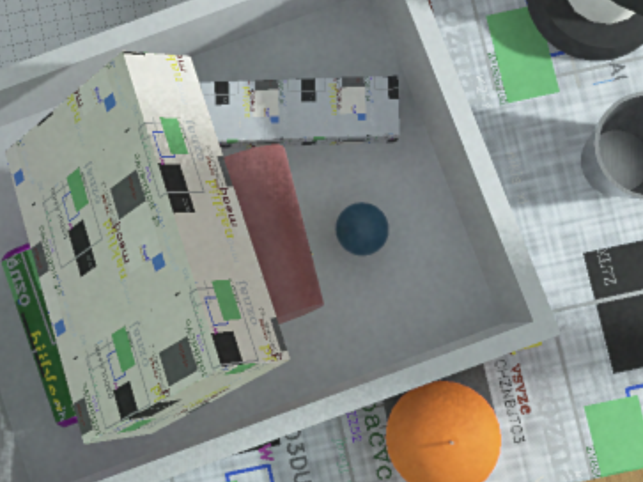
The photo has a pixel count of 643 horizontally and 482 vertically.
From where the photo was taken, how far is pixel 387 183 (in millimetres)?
1076

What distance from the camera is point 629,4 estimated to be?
947 millimetres

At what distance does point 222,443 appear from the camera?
37.03 inches

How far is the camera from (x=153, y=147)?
2.819ft

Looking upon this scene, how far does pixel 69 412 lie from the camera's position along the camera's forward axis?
3.289ft

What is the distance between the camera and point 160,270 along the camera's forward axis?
2.812ft

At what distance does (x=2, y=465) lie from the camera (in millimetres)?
969

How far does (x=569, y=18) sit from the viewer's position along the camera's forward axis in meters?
1.062

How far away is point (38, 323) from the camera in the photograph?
39.61 inches
